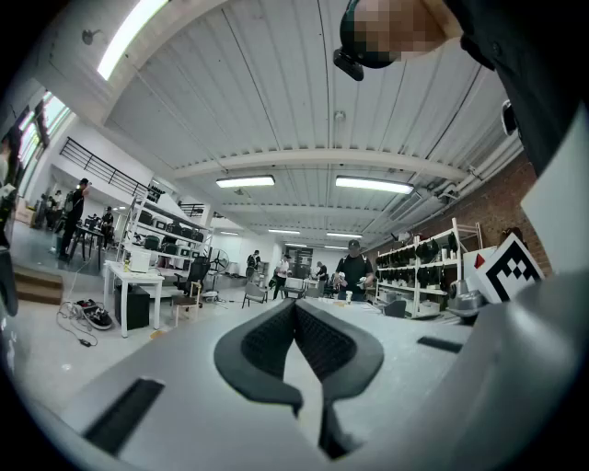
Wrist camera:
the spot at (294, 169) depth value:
2.36 m
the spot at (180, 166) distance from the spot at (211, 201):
1.50 m
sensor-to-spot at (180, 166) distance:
2.31 m
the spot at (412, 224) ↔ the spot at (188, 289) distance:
5.78 m
